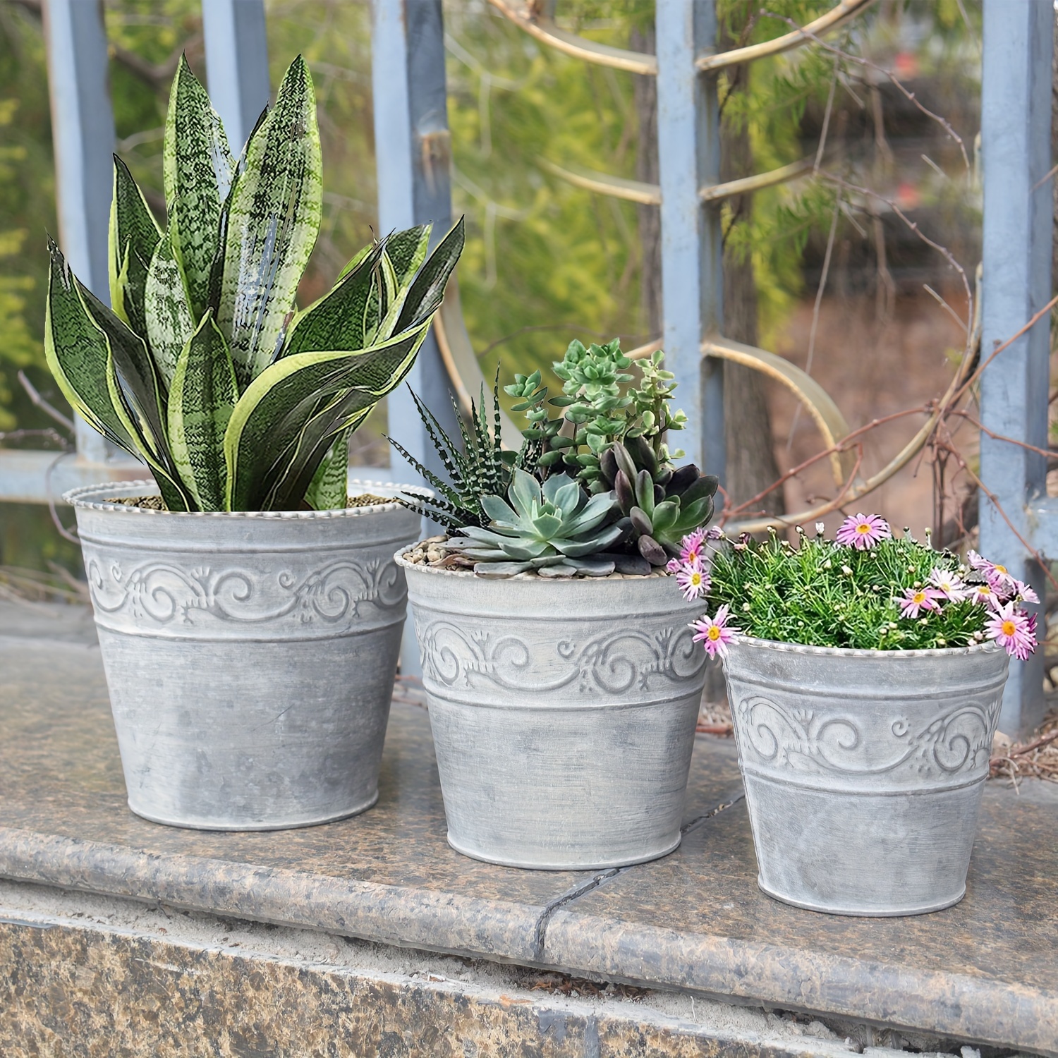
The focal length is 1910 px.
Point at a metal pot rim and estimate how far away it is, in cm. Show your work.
Location: (148, 484)
Edges: (63, 497), (402, 507)
Apparent span = sqrt((402 - 63)^2 + (507 - 497)^2) = 339 px
Real span ≈ 20.6 cm
Depth = focal length * real span / apparent span = 1910 * 20.6 / 339 = 116.1 cm
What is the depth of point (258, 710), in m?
1.106
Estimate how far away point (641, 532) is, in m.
1.039
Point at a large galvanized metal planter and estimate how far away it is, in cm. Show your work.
Location: (247, 656)
Edges: (145, 484), (310, 821)
Apparent span = sqrt((310 - 145)^2 + (821 - 484)^2) = 375 px
Real span ≈ 21.8 cm
Depth = focal length * real span / apparent span = 1910 * 21.8 / 375 = 111.0 cm
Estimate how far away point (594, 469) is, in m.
1.048
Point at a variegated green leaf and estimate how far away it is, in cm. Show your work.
Location: (271, 224)
Edges: (242, 386), (300, 56)
Apparent span = sqrt((300 - 242)^2 + (386 - 56)^2) = 335 px
Real span ≈ 19.4 cm
Depth = focal length * real span / apparent span = 1910 * 19.4 / 335 = 110.6 cm
